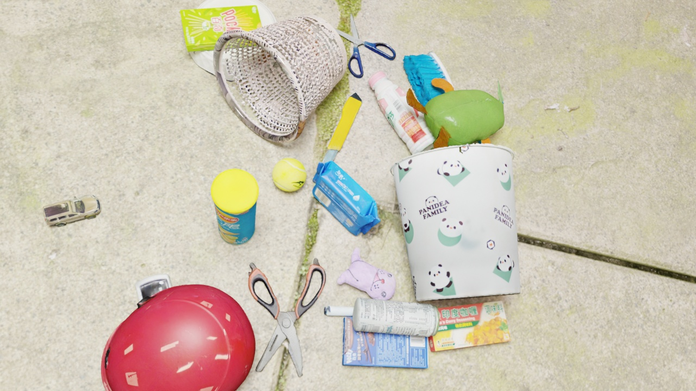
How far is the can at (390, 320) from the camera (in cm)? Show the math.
Edge pixels: (352, 314), (439, 321)
True size across the line of sight ≈ 15.4 cm
Size in the image = √((439 - 352)² + (321 - 314)²) = 87 px
Focal length ≈ 500 px
Distance from the camera = focal length · true size / size in the image = 500 · 15.4 / 87 = 88.5 cm
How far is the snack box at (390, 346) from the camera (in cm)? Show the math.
Edge pixels: (342, 341), (427, 345)
True size across the line of sight ≈ 15.4 cm
Size in the image = √((427 - 342)² + (345 - 341)²) = 85 px
Distance from the camera = focal length · true size / size in the image = 500 · 15.4 / 85 = 90.6 cm
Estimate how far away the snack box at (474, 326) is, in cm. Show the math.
Edge pixels: (428, 337), (508, 327)
True size across the line of sight ≈ 15.2 cm
Size in the image = √((508 - 428)² + (337 - 327)²) = 81 px
Distance from the camera = focal length · true size / size in the image = 500 · 15.2 / 81 = 93.8 cm
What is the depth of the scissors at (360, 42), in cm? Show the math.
Edge pixels: (350, 17), (396, 55)
True size across the line of sight ≈ 13.5 cm
Size in the image = √((396 - 350)² + (55 - 17)²) = 60 px
Distance from the camera = focal length · true size / size in the image = 500 · 13.5 / 60 = 112.5 cm
